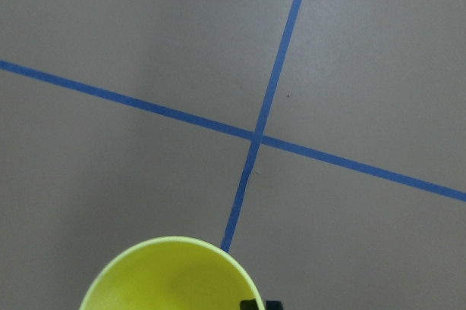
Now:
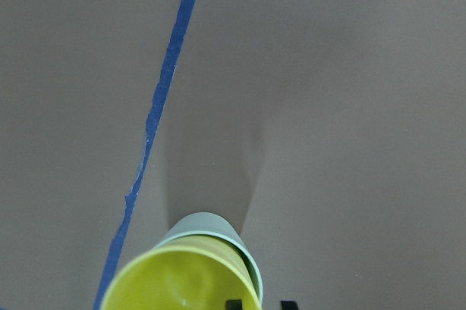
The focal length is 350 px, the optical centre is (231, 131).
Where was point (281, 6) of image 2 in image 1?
[294, 223]
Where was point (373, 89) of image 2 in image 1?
[362, 278]
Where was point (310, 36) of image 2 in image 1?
[315, 242]
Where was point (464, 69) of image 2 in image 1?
[420, 259]
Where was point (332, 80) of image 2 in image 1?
[334, 273]
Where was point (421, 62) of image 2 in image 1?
[391, 256]
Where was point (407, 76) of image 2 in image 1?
[384, 266]
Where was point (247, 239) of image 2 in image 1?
out of view
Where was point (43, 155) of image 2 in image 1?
out of view
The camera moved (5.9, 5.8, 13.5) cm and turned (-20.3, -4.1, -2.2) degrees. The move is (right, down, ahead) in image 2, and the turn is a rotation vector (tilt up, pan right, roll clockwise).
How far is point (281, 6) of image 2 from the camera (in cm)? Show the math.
Same point in image 1: (294, 223)
Lens distortion: small
Corrected for the turn = (294, 223) rotated by (20.3, 4.1, 2.2) degrees = (317, 100)
Disparity in y = 100 − 6 = 94 px
Pixels from centre = 100 − 131 = -31 px
Depth = (focal length × move down − pixels from centre × move ahead) ÷ disparity = (350 × 5.8 − (-31) × 13.5) ÷ 94 = (2030 − (-418.5)) ÷ 94 = 2448.5 ÷ 94 = 26.0 cm
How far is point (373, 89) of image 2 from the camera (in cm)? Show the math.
Same point in image 1: (362, 278)
Lens distortion: small
Corrected for the turn = (362, 278) rotated by (20.3, 4.1, 2.2) degrees = (376, 153)
Disparity in y = 153 − 89 = 64 px
Pixels from centre = 153 − 131 = 22 px
Depth = (focal length × move down − pixels from centre × move ahead) ÷ disparity = (350 × 5.8 − 22 × 13.5) ÷ 64 = (2030 − 297) ÷ 64 = 1733 ÷ 64 = 27.1 cm
